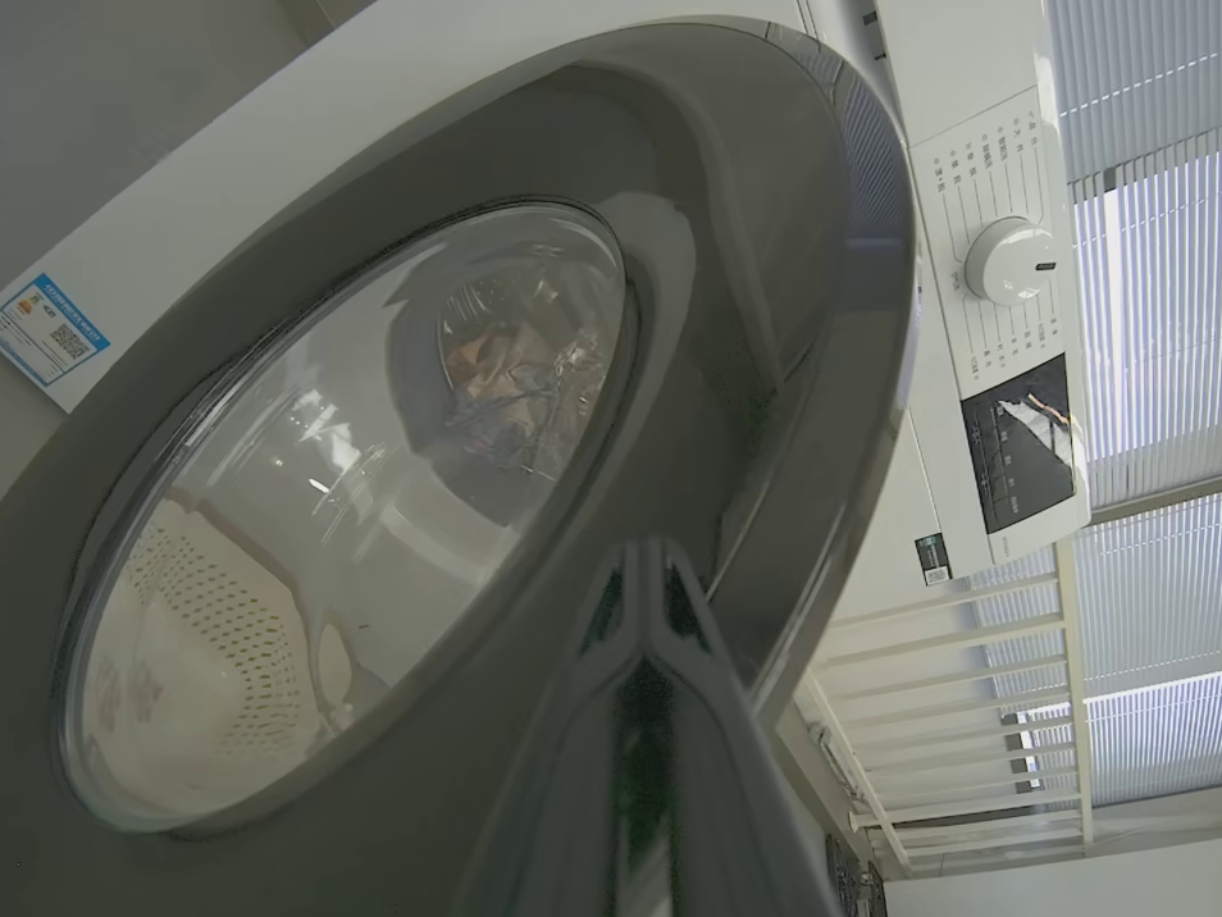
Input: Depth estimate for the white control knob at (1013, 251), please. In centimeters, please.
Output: 36.9 cm
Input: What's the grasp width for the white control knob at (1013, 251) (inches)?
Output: 2.0 in
